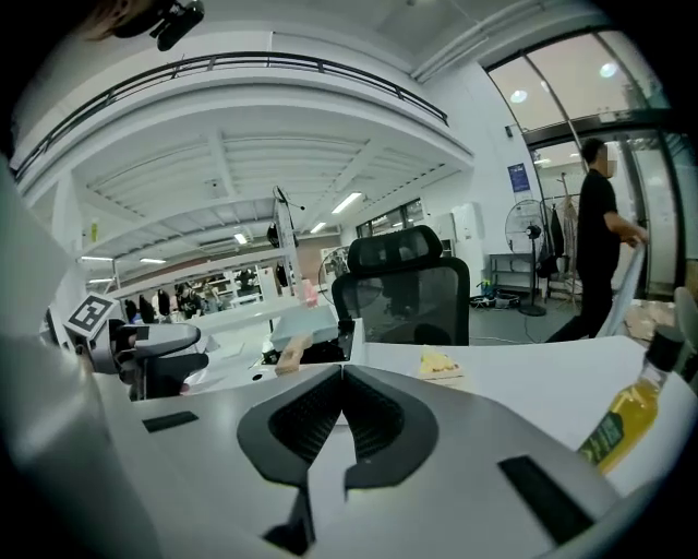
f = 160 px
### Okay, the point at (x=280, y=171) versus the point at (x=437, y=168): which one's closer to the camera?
The point at (x=280, y=171).

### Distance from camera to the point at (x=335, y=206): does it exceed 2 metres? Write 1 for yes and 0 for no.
1

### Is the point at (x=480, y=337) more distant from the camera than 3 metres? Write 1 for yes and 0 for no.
0

